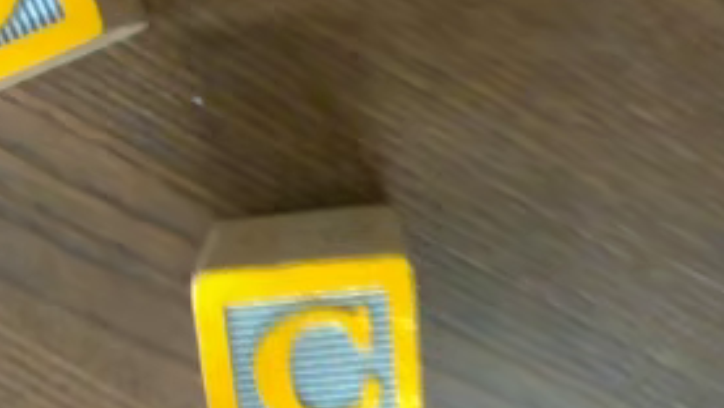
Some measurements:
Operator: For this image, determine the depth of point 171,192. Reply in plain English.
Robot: Maybe 140 mm.
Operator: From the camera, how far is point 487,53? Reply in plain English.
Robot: The camera is 138 mm from point 487,53.
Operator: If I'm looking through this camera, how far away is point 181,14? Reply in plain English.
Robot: That's 134 mm.
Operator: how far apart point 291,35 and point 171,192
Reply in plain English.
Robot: It's about 32 mm.
